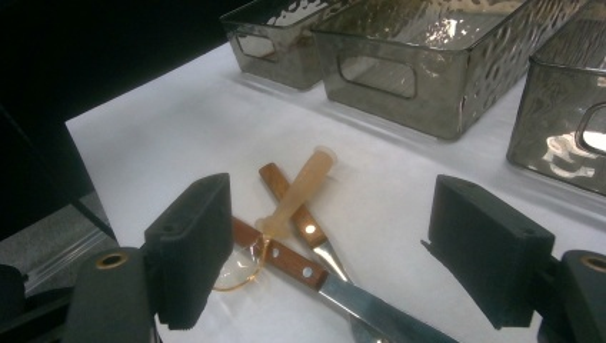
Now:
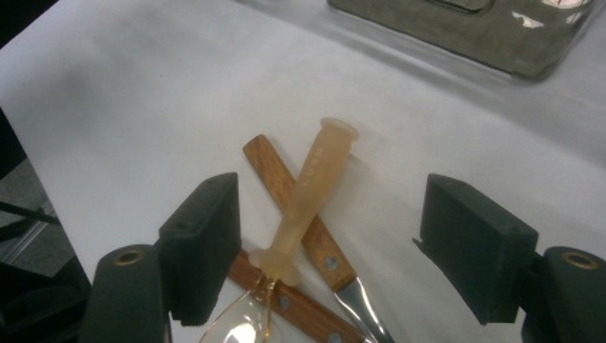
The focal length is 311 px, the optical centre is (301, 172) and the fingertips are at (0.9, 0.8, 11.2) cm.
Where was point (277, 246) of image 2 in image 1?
[274, 216]
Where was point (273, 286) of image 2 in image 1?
[268, 242]
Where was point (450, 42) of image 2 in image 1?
[400, 118]
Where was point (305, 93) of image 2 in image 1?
[305, 144]
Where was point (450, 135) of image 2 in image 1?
[398, 168]
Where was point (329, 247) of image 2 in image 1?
[310, 220]
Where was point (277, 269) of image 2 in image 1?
[272, 231]
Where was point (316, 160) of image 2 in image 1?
[307, 171]
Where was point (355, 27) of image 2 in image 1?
[344, 111]
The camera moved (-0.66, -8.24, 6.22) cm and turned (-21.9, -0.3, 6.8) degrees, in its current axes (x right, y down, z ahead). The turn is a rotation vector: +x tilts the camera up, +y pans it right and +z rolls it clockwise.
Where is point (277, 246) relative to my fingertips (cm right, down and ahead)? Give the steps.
Match in image 1: (274, 216)
Lens distortion: small
With the camera's turn undone = (274, 216) rotated by (21.9, 0.3, -6.8) degrees = (273, 99)
Parallax in y = 99 - 246 = -147 px
Pixels from centre = 99 - 172 = -73 px
Depth = (focal length * move down - pixels from centre * move ahead) / parallax = (311 * (-8.24) - (-73) * 6.22) / (-147) = (-2562.64 - (-454.06)) / (-147) = -2108.58 / (-147) = 14.3 cm
Right of the camera = (x - centre x) * depth / focal length = (277 - 301) * 14.3 / 311 = -1.1 cm
Down from the camera = (y - centre y) * depth / focal length = (246 - 172) * 14.3 / 311 = 3.4 cm
Offset = (right, down, depth) - fingertips = (-1.1, 3.4, 14.3) - (0.9, 0.8, 11.2) = (-2.0, 2.6, 3.1) cm
Between the fingers? no
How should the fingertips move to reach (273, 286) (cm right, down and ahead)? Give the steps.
Match in image 1: (268, 242)
Lens distortion: small
With the camera's turn undone = (268, 242) rotated by (21.9, 0.3, -6.8) degrees = (271, 125)
Parallax in y = 125 - 286 = -161 px
Pixels from centre = 125 - 172 = -47 px
Depth = (focal length * move down - pixels from centre * move ahead) / parallax = (311 * (-8.24) - (-47) * 6.22) / (-161) = (-2562.64 - (-292.34)) / (-161) = -2270.3 / (-161) = 14.1 cm
Right of the camera = (x - centre x) * depth / focal length = (273 - 301) * 14.1 / 311 = -1.3 cm
Down from the camera = (y - centre y) * depth / focal length = (286 - 172) * 14.1 / 311 = 5.2 cm
Offset = (right, down, depth) - fingertips = (-1.3, 5.2, 14.1) - (0.9, 0.8, 11.2) = (-2.2, 4.4, 2.9) cm
Between the fingers? no
